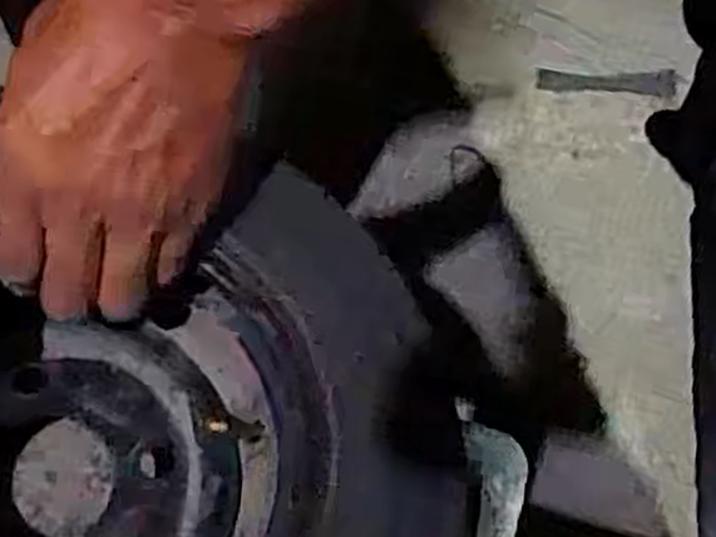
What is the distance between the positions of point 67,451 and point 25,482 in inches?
0.88

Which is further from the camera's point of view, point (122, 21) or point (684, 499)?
point (684, 499)

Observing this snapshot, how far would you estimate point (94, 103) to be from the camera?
342 millimetres

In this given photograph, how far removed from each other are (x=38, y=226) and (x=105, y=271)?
3.1cm

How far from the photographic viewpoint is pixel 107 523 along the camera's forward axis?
0.394 metres

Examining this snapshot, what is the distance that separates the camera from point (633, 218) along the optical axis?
106.7 cm

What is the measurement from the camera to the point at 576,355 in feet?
3.204

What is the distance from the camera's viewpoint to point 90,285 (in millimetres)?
377

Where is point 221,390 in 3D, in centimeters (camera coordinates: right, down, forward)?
(-6.0, 5.4, 42.3)

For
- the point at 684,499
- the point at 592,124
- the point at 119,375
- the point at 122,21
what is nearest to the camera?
the point at 122,21

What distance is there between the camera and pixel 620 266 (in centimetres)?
105.0

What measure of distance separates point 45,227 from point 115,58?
0.070m

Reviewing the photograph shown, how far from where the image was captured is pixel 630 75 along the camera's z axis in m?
1.185

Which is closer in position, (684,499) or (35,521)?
(35,521)

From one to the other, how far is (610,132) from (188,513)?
2.844 feet

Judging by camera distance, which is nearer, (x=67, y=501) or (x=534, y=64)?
(x=67, y=501)

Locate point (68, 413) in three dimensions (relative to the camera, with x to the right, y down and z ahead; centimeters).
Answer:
(-12.7, 6.3, 42.1)

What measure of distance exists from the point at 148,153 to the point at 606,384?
71.7 cm

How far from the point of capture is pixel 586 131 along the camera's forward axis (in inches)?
45.56

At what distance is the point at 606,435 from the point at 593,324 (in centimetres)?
14.1

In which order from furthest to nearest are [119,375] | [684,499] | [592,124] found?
[592,124] → [684,499] → [119,375]

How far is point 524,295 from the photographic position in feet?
3.371

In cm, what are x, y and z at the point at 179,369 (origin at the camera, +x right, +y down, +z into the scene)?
(-8.0, 4.5, 43.0)
